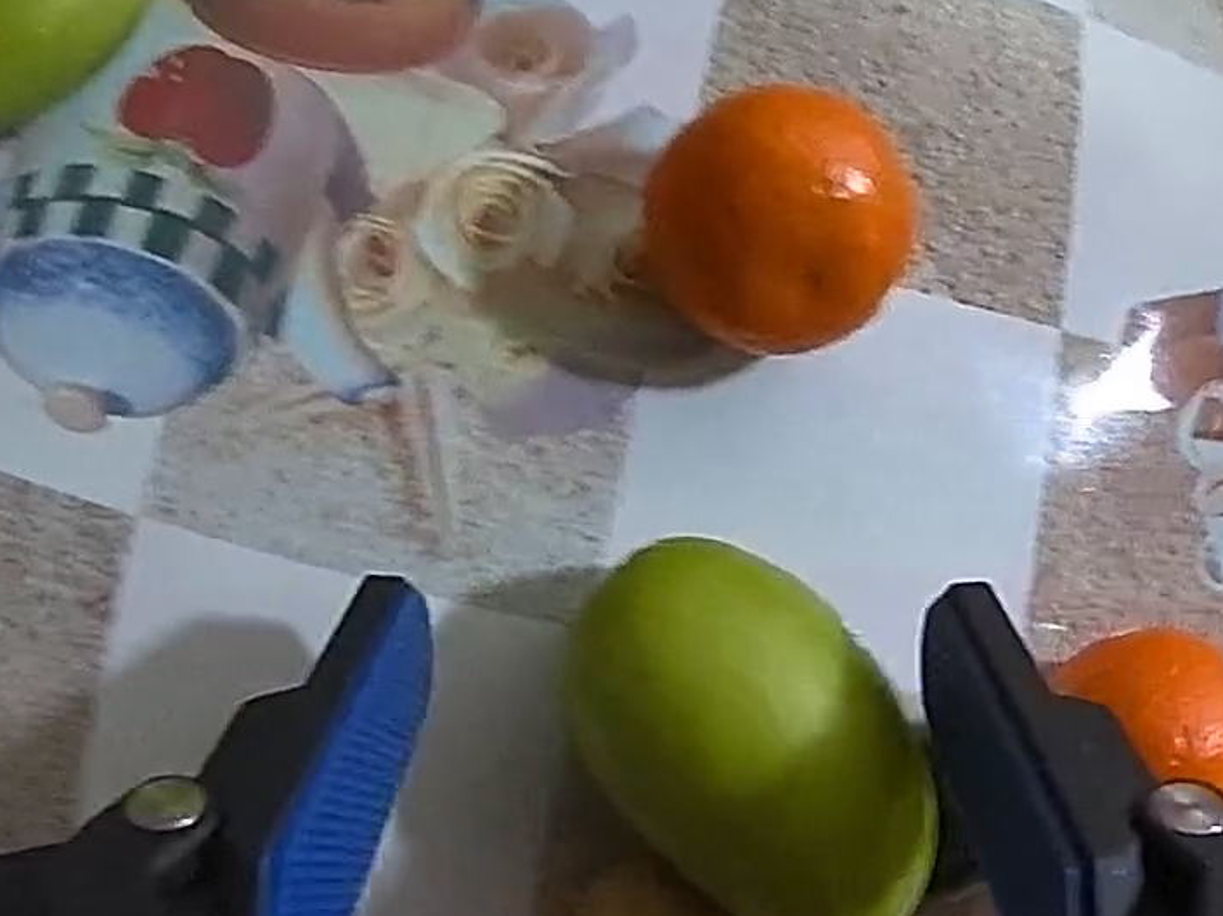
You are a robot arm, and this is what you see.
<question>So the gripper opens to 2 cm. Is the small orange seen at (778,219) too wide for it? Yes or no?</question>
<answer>yes</answer>
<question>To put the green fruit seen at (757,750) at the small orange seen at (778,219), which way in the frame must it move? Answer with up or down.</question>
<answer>up</answer>
